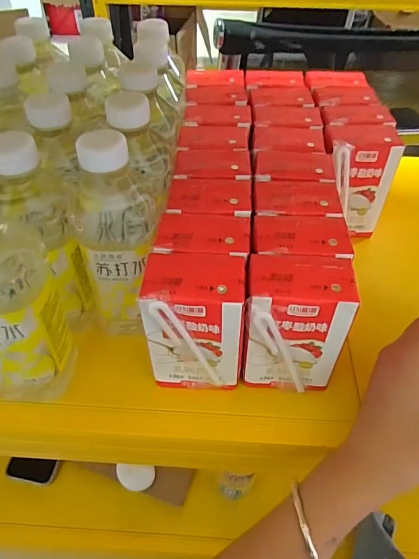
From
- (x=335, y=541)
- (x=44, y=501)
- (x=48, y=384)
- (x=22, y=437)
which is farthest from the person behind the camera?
(x=22, y=437)

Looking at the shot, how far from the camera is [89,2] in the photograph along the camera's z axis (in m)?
1.22

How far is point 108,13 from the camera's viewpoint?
1295 mm

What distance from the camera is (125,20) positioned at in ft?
4.95

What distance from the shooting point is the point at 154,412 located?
92.6 centimetres

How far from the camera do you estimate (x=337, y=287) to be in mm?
254

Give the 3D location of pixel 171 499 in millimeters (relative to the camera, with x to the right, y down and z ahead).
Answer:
(-55, 319, 604)

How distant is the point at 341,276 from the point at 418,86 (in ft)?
7.29

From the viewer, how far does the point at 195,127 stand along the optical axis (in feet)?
1.28

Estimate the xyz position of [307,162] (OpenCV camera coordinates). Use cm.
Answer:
(8.2, -9.8, 35.1)

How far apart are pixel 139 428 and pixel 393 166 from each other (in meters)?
0.76

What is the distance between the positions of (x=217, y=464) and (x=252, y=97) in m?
0.75

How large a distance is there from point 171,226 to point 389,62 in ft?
7.55

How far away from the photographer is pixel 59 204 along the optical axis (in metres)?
0.28

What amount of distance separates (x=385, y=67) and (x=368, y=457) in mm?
2379

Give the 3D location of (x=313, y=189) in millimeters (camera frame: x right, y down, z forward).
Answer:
(81, -70, 324)

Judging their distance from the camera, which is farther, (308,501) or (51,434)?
(51,434)

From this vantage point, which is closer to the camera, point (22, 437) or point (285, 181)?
point (285, 181)

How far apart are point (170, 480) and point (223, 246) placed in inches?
18.42

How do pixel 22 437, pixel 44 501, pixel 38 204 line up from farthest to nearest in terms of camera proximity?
pixel 22 437, pixel 44 501, pixel 38 204

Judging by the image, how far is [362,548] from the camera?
53.5 cm

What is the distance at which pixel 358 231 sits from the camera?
435 millimetres

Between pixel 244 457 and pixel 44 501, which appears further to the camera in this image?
pixel 244 457
